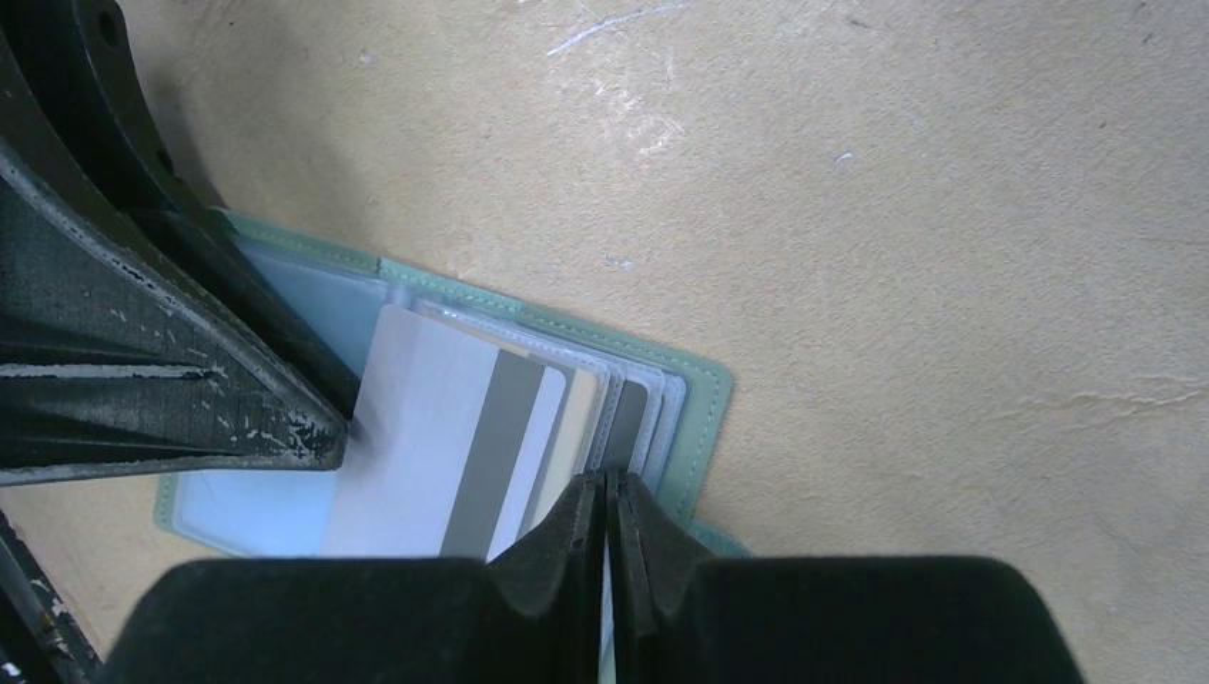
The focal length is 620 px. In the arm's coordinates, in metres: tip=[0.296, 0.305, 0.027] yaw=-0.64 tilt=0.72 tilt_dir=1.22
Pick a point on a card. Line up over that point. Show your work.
Card: pixel (451, 433)
Spot straight below the gripper: (623, 480)
Gap right in the image ≈ -0.043 m
Gap up in the image ≈ 0.013 m
Image right, in the arm's axes = (cos(yaw), sin(yaw)) = (cos(-0.64), sin(-0.64)) = (0.802, -0.597)
Image up, in the arm's axes = (-sin(yaw), cos(yaw)) = (0.597, 0.802)
Move = gap right × image right + gap up × image up = -0.043 × (0.802, -0.597) + 0.013 × (0.597, 0.802) = (-0.027, 0.036) m
Goal = tip + move = (0.296, 0.305) + (-0.027, 0.036) = (0.269, 0.341) m
Distance to move = √((-0.027)² + 0.036²) = 0.045 m
Already lined up (within 0.02 m)? 0.045 ≥ 0.02, so no
